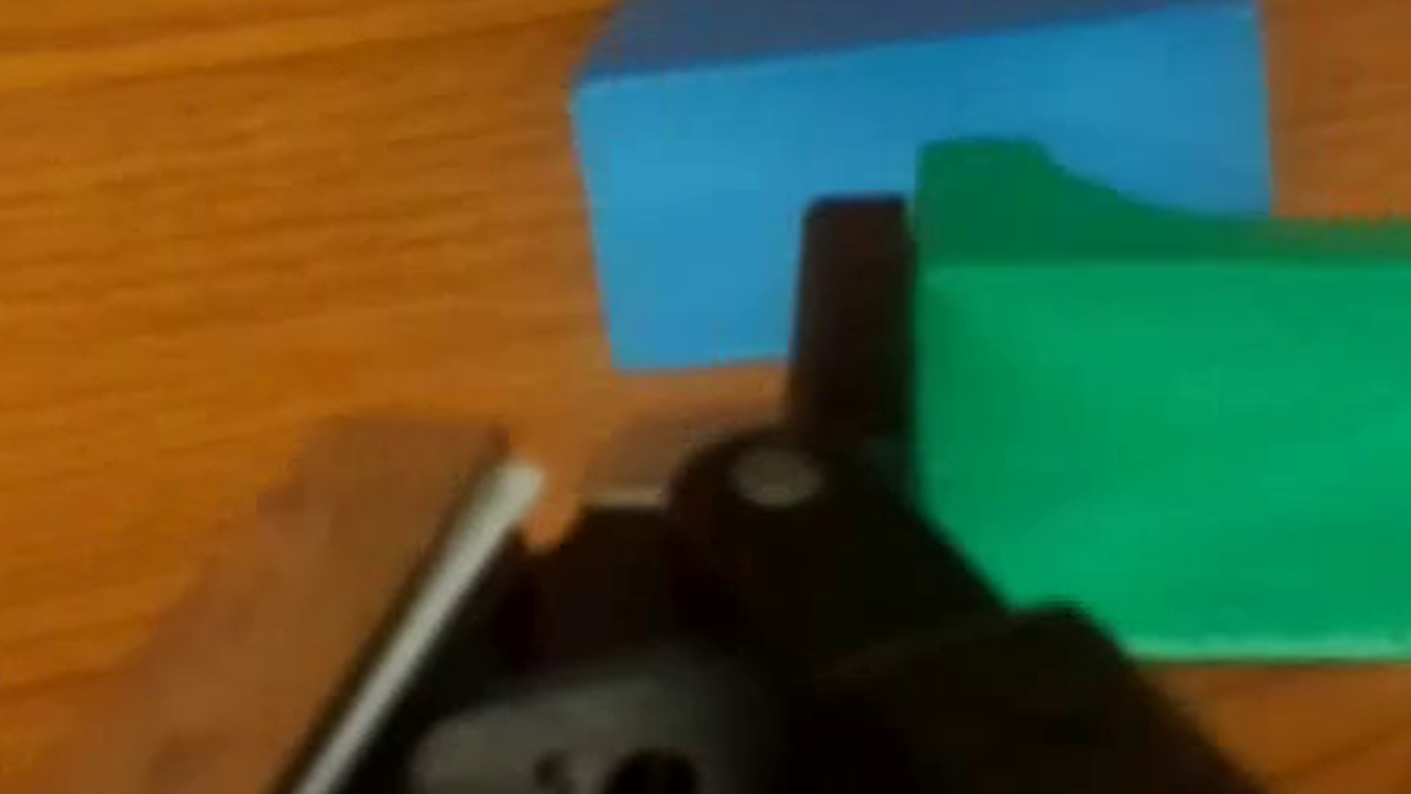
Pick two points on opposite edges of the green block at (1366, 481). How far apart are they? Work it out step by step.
Physical size ≈ 3.0 cm
Opposite edges: (1366, 223), (1366, 656)
Size in the image = 656 - 223 = 433 px
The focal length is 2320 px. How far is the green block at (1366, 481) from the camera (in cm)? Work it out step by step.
Distance = focal length · physical size / size in the image = 2320 · 3.0 / 433 = 16.1 cm
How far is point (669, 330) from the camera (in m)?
0.21
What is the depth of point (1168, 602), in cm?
16.2
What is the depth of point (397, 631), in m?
0.11
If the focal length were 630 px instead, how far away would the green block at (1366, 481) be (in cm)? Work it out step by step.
Distance = focal length · physical size / size in the image = 630 · 3.0 / 433 = 4.4 cm
